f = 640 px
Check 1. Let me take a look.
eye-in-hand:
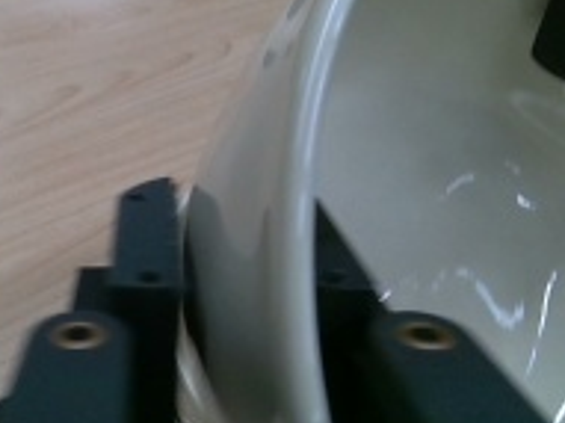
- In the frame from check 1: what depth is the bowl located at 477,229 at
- 16.2 centimeters
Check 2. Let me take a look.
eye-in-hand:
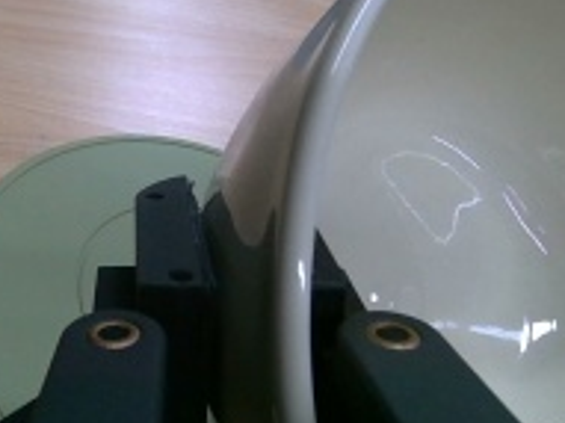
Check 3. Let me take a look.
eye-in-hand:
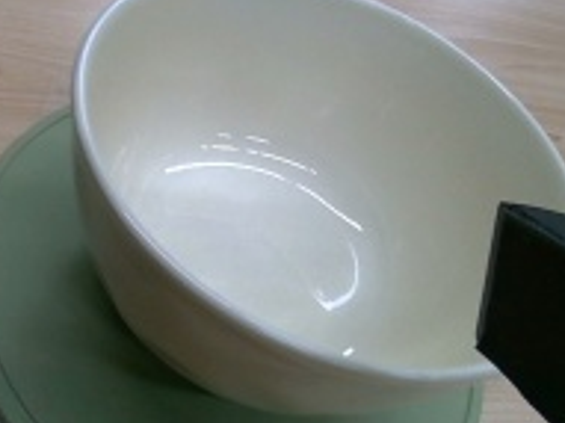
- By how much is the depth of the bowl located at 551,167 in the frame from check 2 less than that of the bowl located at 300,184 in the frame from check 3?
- 4.4 centimeters
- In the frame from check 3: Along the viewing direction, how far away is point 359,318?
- 18.8 centimeters
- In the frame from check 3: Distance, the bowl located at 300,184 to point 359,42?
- 4.6 centimeters
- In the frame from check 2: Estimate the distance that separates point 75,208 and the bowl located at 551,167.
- 14.3 centimeters
